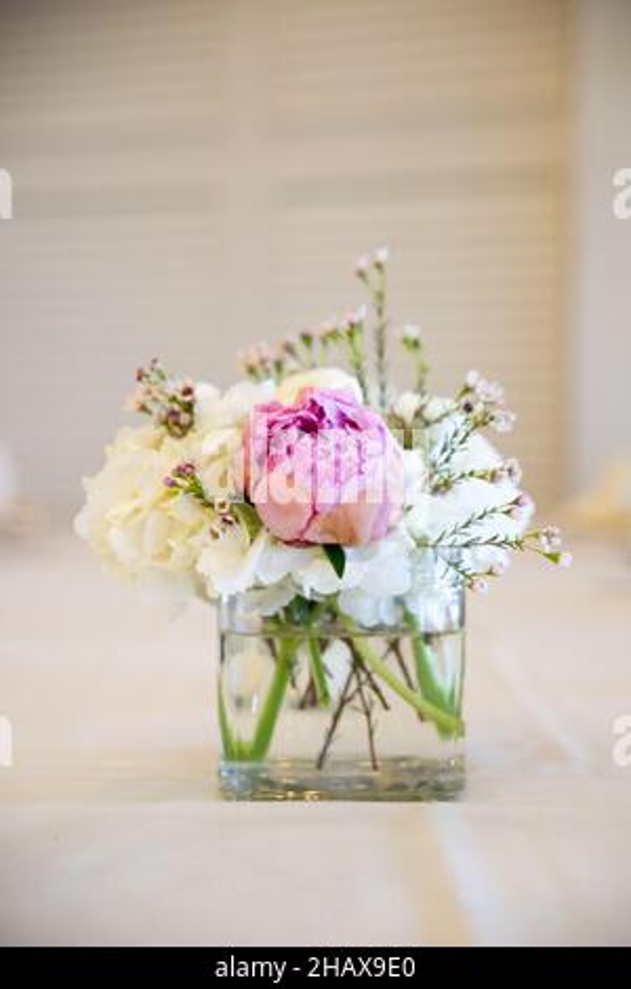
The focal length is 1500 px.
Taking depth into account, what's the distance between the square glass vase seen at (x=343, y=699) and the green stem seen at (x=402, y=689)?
approx. 0.030m

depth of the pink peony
approx. 0.682m

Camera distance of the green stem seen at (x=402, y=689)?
approx. 0.752m

